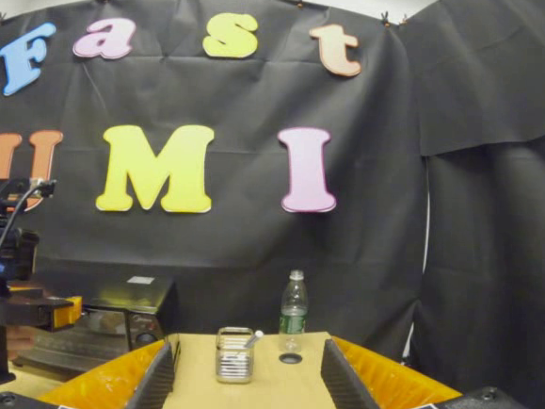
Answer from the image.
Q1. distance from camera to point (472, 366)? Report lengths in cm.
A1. 64.5 centimeters.

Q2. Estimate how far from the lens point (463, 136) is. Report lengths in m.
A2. 0.824 meters.

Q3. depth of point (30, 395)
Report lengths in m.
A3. 0.299 meters.

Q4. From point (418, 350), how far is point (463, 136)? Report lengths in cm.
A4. 86.0 centimeters.

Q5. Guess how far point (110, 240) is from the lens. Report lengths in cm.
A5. 81.2 centimeters.

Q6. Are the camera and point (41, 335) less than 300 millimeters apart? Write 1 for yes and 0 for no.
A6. 0

